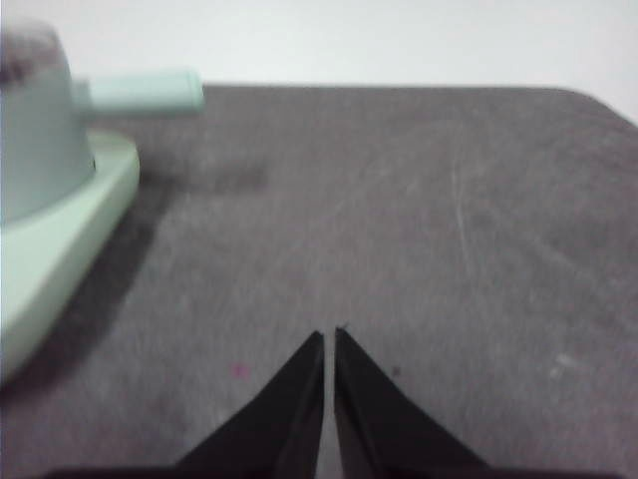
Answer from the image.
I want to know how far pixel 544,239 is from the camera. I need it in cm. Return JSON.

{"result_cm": 37.8}

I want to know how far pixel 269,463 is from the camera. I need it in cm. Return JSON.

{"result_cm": 6.7}

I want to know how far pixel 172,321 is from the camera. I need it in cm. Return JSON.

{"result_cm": 28.6}

